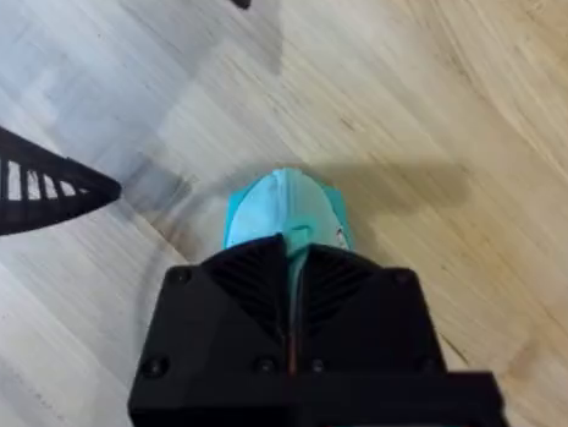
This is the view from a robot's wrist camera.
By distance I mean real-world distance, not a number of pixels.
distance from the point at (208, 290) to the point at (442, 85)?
about 9.7 in
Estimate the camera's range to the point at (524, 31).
about 12.2 in
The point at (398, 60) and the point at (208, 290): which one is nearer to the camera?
the point at (208, 290)
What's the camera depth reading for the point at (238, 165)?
about 12.1 in
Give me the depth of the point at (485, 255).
about 12.4 in
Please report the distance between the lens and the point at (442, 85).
about 12.2 in
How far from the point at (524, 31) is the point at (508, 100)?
about 2.0 in
